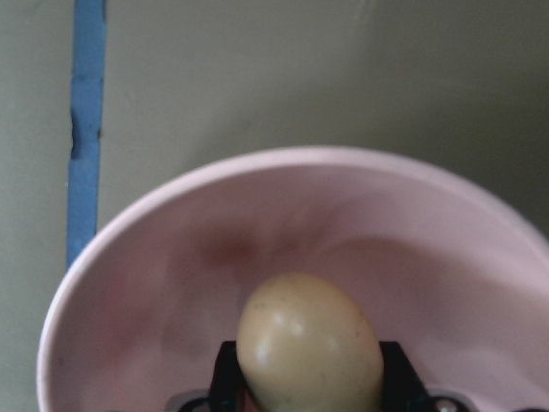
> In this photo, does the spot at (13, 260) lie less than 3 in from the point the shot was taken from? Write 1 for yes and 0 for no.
0
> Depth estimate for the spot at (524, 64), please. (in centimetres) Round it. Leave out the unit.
13
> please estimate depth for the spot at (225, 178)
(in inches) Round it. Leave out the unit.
4
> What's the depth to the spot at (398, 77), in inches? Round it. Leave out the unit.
5
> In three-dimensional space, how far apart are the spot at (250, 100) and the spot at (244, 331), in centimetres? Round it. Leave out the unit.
7
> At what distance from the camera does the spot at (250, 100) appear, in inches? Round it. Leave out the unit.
5
